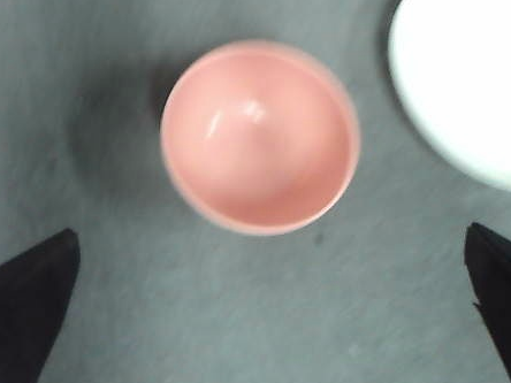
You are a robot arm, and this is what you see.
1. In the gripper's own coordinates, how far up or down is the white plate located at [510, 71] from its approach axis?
4.6cm down
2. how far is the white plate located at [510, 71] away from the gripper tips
36.8cm
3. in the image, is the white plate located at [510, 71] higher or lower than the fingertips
higher
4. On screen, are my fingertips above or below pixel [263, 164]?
below
